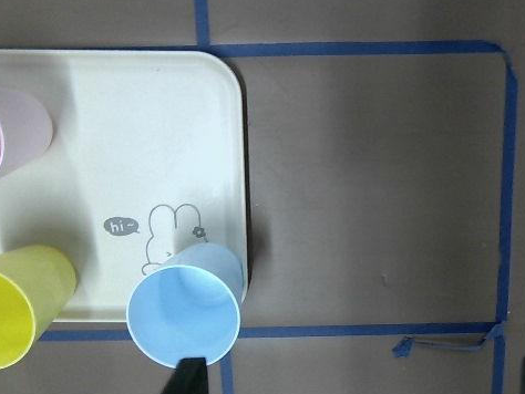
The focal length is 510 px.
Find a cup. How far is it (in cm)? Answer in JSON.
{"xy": [22, 286], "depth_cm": 34.3}
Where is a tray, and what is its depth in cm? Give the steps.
Pixel: (139, 179)
Edge pixels: (110, 51), (110, 321)
Apparent span = 321 − 51 = 270 px
Physical span ≈ 22.3 cm
Depth = focal length × physical span / apparent span = 510 × 22.3 / 270 = 42.1 cm
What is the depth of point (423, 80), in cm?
40.3
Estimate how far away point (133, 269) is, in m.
0.43
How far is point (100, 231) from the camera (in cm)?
42.1
